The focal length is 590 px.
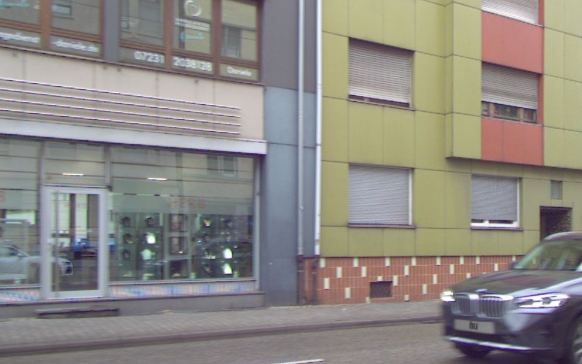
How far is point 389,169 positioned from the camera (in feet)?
51.1

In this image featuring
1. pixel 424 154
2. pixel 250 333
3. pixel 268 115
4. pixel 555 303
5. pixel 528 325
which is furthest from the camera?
pixel 424 154

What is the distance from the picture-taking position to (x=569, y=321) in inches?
257

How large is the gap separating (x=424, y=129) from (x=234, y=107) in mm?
5580

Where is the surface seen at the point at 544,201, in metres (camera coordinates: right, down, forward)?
(8.00, 0.59, 18.33)

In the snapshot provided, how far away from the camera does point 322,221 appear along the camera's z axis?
14313 mm

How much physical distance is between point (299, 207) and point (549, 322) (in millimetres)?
7833

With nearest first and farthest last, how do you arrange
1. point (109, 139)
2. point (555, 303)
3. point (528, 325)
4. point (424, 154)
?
point (555, 303) → point (528, 325) → point (109, 139) → point (424, 154)

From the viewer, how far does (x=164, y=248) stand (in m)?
13.4

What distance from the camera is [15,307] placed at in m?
11.0

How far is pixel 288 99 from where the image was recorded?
14.1 meters

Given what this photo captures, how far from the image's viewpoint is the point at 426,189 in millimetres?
15964

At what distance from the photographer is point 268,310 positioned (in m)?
11.9

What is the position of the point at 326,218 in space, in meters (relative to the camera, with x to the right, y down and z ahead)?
(0.87, 0.86, 14.37)

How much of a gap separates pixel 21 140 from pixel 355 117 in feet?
25.1

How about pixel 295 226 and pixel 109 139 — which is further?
pixel 295 226

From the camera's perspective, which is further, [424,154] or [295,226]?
[424,154]

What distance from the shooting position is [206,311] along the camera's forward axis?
458 inches

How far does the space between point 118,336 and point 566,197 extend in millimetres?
15022

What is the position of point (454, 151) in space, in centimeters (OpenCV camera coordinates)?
(451, -81, 1612)

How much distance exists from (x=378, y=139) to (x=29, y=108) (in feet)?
26.7

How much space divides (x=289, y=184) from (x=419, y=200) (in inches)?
158

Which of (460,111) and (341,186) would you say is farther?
(460,111)
